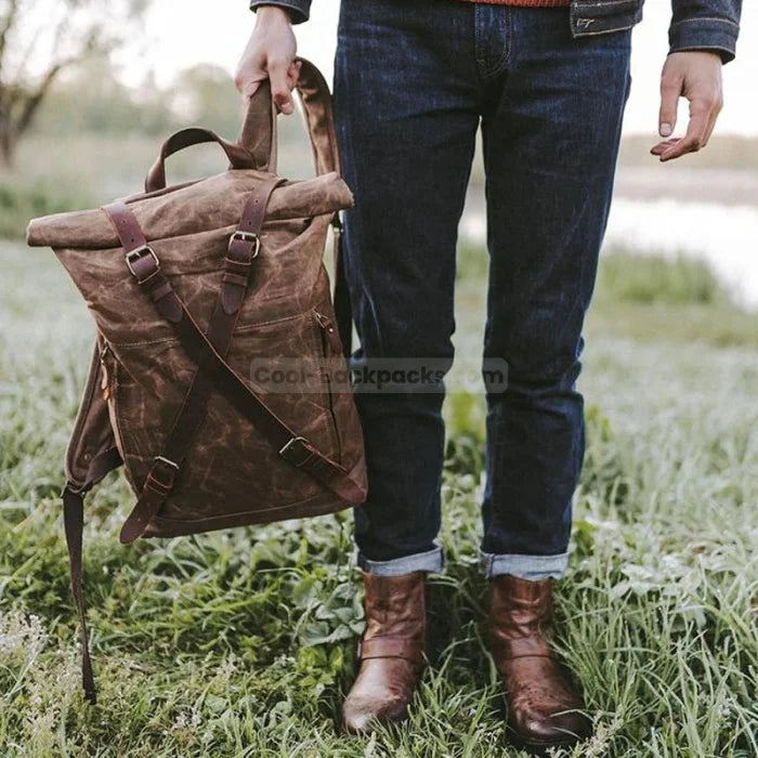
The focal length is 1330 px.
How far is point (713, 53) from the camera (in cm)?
145.2
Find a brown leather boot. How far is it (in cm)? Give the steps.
Location: (533, 667)
Endpoints: (507, 574), (554, 745)
Size in the image = √((554 − 507)² + (745 − 574)²) = 177 px
Real size ≈ 21.3 cm
Distance = focal length × real size ÷ size in the image = 1330 × 21.3 ÷ 177 = 160.1 cm
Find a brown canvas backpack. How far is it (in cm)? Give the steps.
Location: (213, 342)
Endpoints: (92, 697), (261, 87)
Size in the image = √((261 − 92)² + (697 − 87)²) = 633 px
Real size ≈ 69.1 cm
Distance = focal length × real size ÷ size in the image = 1330 × 69.1 ÷ 633 = 145.2 cm
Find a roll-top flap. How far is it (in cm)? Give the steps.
Location: (192, 209)
Endpoints: (26, 235), (344, 186)
Size in the image = √((344 − 26)² + (235 − 186)²) = 322 px
Real size ≈ 34.6 cm
Distance = focal length × real size ÷ size in the image = 1330 × 34.6 ÷ 322 = 142.9 cm
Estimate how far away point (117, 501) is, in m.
1.993
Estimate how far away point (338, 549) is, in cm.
182.3
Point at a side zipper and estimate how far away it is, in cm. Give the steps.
Location: (326, 373)
Endpoints: (322, 313), (338, 462)
Size in the image = √((338 − 322)² + (462 − 313)²) = 150 px
Real size ≈ 16.8 cm
Distance = focal length × real size ÷ size in the image = 1330 × 16.8 ÷ 150 = 149.0 cm
